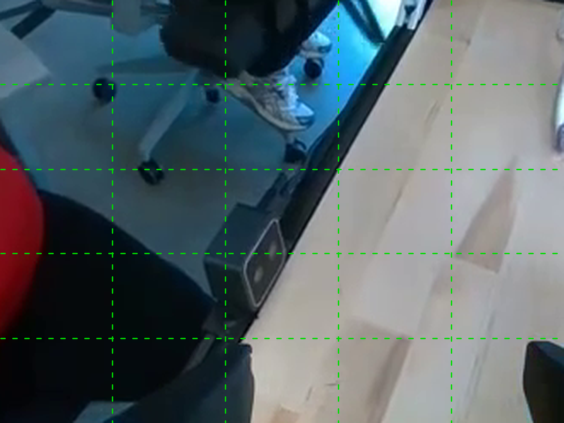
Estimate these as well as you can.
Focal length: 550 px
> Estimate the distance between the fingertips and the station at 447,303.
Close to 25.3 cm.
